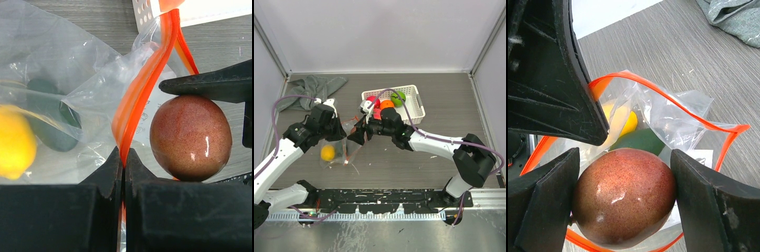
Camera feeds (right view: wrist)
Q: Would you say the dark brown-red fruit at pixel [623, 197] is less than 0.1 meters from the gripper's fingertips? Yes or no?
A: Yes
